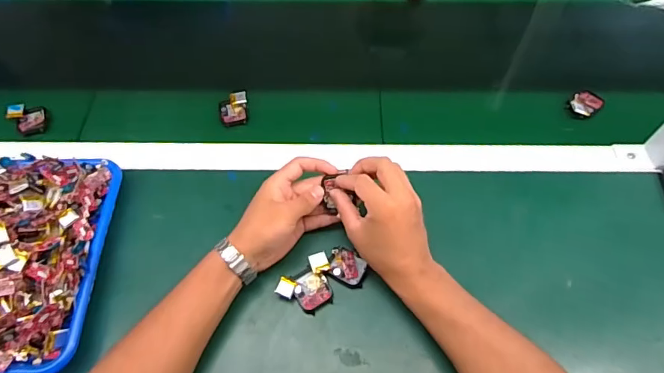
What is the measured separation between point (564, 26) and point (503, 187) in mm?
517

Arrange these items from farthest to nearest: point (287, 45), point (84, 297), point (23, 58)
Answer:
point (23, 58), point (287, 45), point (84, 297)

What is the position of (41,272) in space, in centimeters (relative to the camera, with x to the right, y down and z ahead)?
(-29.5, 8.7, 44.6)

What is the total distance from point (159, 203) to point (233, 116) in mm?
153

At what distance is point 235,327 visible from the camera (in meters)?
0.45

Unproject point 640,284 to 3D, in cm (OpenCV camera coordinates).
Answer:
(33.3, 10.6, 46.5)

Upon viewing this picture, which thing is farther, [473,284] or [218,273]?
[473,284]

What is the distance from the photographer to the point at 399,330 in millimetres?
450

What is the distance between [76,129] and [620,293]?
69.7 cm

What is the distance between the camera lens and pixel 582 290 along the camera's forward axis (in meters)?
0.46

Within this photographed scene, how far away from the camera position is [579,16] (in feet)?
2.69

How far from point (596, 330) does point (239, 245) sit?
37.8 cm

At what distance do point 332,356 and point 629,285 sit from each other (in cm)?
32.9

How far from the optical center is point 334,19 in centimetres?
81.4

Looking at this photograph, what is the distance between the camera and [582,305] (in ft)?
1.50

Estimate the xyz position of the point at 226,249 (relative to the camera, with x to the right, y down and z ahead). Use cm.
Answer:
(-10.5, 6.3, 43.6)

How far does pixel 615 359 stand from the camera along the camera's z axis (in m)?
0.43

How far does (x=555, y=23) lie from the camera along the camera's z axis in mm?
861

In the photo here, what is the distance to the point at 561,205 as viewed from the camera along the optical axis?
51.0 centimetres

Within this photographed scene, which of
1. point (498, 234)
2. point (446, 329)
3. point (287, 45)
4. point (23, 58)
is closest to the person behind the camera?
point (446, 329)

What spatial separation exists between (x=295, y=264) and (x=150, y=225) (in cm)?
17.9

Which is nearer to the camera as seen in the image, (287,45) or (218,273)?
(218,273)

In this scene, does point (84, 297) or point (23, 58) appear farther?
point (23, 58)
